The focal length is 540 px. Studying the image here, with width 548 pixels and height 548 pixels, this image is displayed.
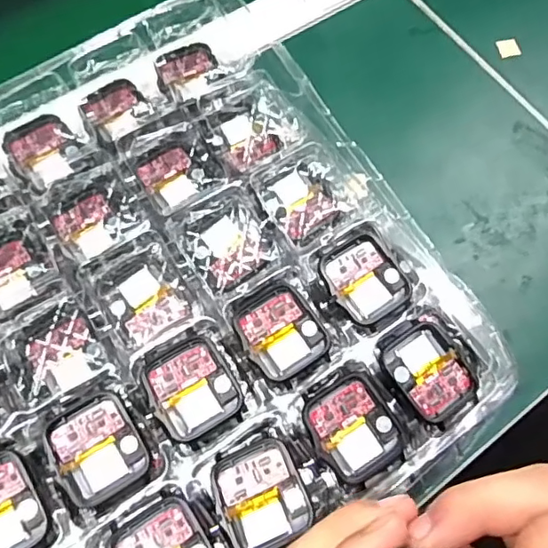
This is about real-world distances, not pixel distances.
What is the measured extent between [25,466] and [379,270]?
0.187 meters

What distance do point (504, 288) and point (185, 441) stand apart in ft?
0.695

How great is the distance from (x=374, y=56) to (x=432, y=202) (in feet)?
0.410

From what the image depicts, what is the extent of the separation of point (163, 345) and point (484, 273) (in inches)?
7.87

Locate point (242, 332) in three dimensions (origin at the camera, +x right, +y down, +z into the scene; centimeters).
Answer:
(-1.5, 2.8, 26.4)

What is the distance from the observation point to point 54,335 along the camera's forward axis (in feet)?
0.878

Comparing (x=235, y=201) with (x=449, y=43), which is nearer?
(x=235, y=201)

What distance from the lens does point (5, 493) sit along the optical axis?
239 mm

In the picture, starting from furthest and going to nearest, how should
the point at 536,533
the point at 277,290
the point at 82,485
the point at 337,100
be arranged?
1. the point at 337,100
2. the point at 277,290
3. the point at 82,485
4. the point at 536,533

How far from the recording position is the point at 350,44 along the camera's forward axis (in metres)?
0.397

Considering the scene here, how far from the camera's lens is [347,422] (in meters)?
0.251

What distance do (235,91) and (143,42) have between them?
60 millimetres

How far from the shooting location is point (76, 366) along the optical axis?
0.865 ft

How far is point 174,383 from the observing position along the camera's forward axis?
0.838ft

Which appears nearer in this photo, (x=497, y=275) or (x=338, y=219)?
(x=338, y=219)

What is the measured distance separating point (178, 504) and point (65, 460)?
0.054m

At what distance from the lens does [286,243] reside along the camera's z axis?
285 millimetres

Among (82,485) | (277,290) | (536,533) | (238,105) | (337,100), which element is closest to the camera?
(536,533)

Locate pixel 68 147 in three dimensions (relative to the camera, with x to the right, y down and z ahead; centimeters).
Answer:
(-12.0, -7.4, 32.1)

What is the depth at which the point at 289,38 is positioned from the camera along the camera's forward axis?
1.336 ft

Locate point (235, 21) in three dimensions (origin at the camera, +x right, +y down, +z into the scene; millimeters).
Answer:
(-29, -196, 415)

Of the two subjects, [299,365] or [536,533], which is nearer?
[536,533]

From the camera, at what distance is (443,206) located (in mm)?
345
